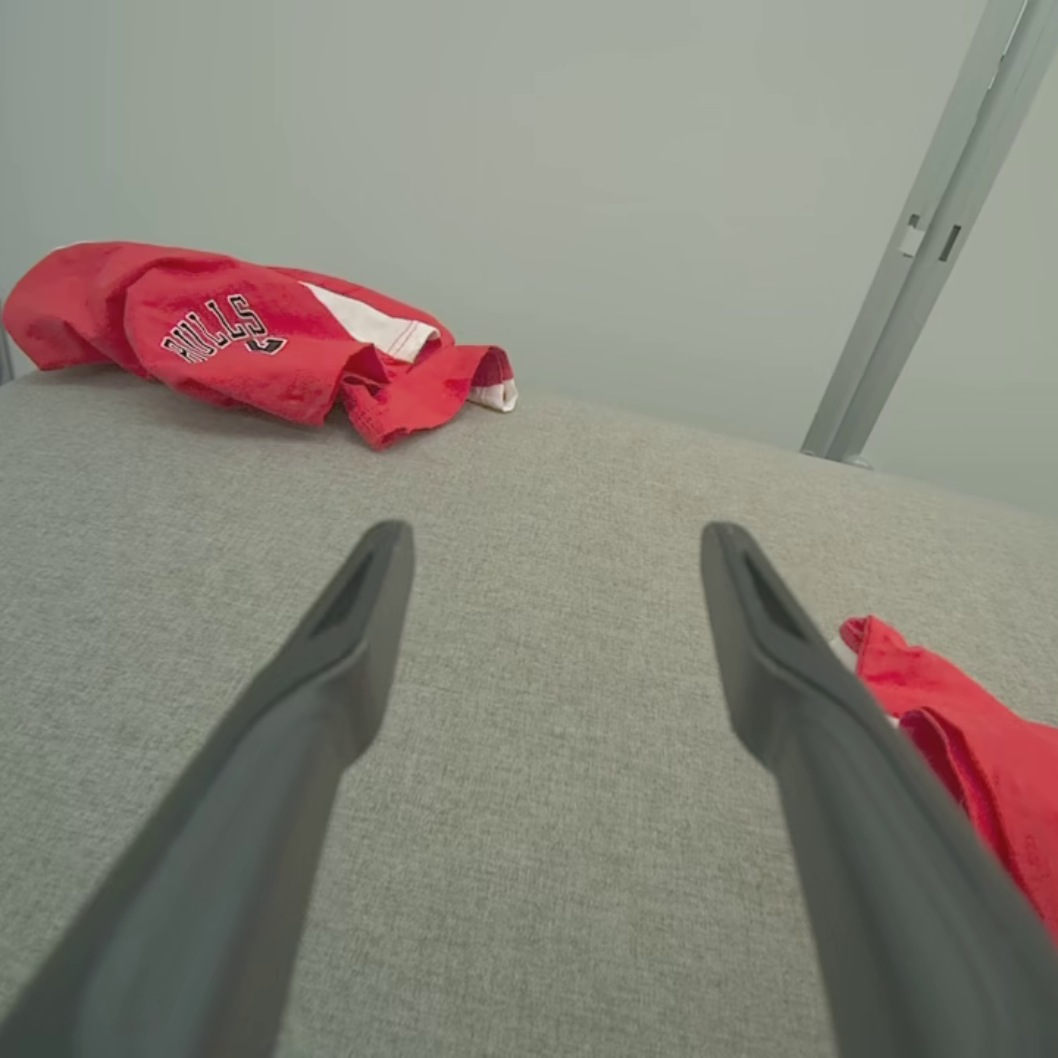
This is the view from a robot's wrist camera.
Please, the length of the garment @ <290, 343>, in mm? 281 millimeters
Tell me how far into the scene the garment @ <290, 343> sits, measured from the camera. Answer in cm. 36.5 centimeters
